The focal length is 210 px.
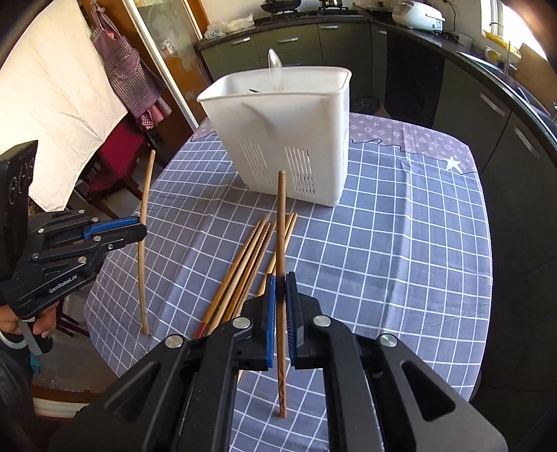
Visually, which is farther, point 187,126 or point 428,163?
point 187,126

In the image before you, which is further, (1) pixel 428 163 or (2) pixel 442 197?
(1) pixel 428 163

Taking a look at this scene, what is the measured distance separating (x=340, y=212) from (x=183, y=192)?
263 millimetres

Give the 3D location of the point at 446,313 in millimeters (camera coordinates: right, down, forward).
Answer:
(188, 93, 168)

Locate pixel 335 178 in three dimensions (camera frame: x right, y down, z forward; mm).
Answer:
(62, -53, 214)

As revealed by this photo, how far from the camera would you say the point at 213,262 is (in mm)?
266

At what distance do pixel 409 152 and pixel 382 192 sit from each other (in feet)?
0.348

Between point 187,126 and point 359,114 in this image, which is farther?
point 187,126

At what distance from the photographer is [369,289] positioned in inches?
8.18

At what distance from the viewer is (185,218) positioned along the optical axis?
31.5 cm

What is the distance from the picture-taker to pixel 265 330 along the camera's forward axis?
0.079 meters

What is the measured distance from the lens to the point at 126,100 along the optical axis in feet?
2.714

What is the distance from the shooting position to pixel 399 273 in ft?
0.674

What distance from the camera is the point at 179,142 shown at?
1.292 metres

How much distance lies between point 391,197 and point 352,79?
5.539 ft

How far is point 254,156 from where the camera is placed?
23.0 cm

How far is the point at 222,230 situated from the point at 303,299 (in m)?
0.210

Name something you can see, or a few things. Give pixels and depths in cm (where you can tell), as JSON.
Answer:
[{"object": "darker wooden chopstick", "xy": [281, 222]}, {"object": "table", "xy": [400, 243], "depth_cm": 22.1}, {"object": "light wooden chopstick", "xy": [144, 194]}, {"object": "white slotted utensil holder", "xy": [288, 136], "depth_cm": 18.3}, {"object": "clear spoon", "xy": [274, 70]}]
